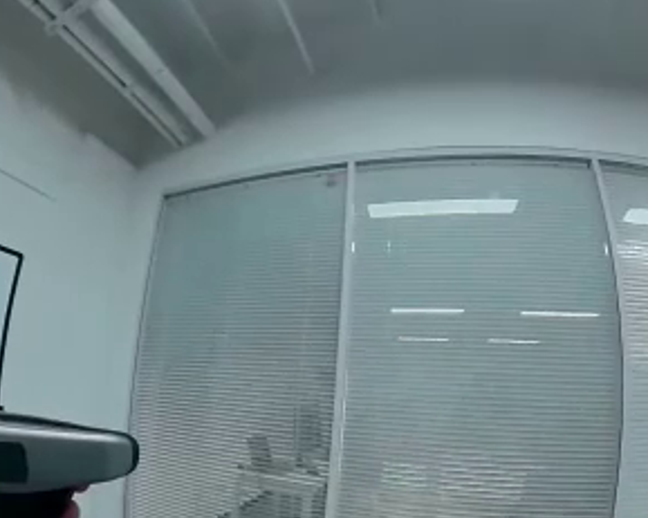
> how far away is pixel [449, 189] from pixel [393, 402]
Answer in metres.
0.981 m.
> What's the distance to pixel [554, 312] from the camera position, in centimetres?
123.6 cm.
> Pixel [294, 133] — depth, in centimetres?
192.4 cm.
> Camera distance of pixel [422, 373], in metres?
1.278 m.
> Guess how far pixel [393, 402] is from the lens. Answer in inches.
49.7 in.
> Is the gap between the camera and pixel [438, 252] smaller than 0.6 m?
Nope.
